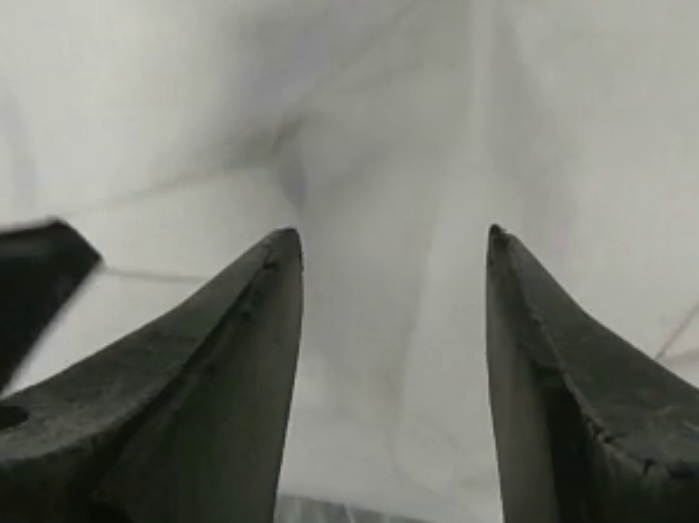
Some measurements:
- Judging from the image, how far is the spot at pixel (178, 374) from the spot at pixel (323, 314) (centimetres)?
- ~25.6 cm
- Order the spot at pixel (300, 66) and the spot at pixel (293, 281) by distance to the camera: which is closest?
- the spot at pixel (293, 281)
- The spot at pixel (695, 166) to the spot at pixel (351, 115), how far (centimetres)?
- ~12.0 cm
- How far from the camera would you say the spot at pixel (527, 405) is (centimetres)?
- ~9.3 cm
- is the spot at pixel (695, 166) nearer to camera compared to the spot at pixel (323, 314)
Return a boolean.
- true
